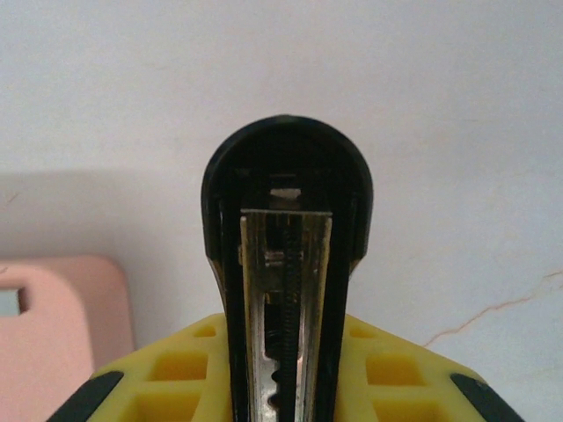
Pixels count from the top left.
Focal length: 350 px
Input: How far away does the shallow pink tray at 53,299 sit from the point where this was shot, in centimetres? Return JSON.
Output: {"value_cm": 16.6}
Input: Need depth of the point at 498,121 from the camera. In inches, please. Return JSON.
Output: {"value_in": 5.9}
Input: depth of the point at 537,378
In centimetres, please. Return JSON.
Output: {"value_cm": 16.1}
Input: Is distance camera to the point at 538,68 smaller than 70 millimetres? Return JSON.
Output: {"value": false}
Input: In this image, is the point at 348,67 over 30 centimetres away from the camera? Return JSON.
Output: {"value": false}
